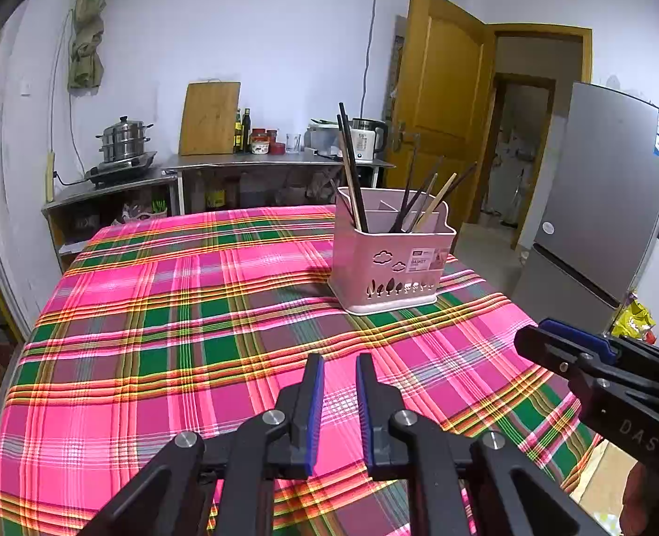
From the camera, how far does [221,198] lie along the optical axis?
1.55m

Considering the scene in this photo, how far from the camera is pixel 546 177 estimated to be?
7.318ft

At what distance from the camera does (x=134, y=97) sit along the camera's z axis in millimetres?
1149

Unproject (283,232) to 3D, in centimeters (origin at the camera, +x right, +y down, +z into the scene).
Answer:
(-9.2, -7.2, 56.9)

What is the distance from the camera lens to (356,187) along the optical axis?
30.4cm

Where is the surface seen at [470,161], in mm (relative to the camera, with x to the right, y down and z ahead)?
(1044, -819, 1870)

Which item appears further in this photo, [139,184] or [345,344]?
[139,184]

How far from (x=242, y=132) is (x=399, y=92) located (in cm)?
93.1

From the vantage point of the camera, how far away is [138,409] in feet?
0.66

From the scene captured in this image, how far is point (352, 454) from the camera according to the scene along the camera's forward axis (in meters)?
0.20

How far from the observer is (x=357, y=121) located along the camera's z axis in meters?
1.37

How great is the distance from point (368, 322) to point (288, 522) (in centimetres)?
25.1

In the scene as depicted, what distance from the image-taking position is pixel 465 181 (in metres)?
1.97

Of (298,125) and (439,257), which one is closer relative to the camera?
(439,257)

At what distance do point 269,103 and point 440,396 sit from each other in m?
1.75

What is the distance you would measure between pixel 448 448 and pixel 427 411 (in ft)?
0.69

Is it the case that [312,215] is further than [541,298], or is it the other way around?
[541,298]

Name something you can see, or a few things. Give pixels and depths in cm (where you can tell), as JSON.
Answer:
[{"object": "grey fridge", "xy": [603, 195]}, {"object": "pink utensil holder", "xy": [393, 265], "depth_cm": 34.8}, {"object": "cutting board", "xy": [211, 118], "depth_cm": 137.7}, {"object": "plaid tablecloth", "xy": [159, 335], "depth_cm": 28.9}, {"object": "steamer pot", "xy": [124, 141], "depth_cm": 102.4}]
